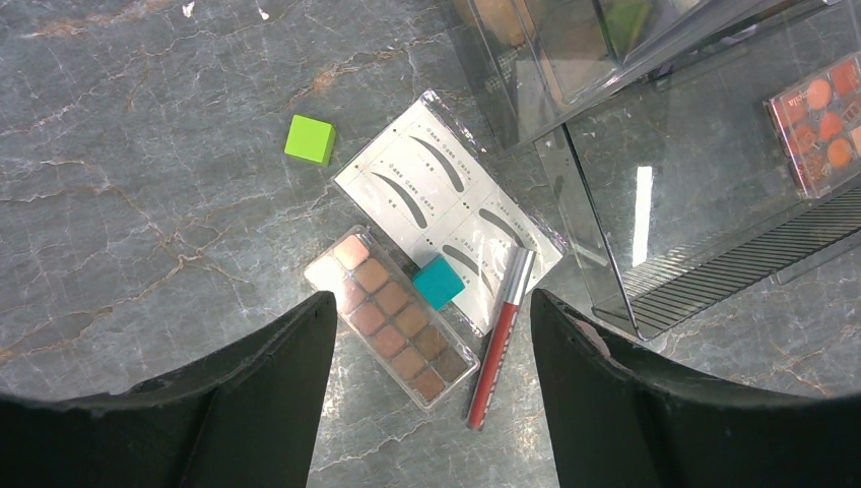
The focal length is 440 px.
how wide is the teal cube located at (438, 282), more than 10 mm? Yes.
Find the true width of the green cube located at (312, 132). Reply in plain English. About 27 mm across.
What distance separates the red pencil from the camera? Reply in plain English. Roughly 306 mm from the viewpoint.
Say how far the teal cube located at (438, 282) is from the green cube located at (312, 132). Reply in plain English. About 122 mm.
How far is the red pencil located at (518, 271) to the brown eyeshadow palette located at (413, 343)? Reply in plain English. I'd say 88 mm.
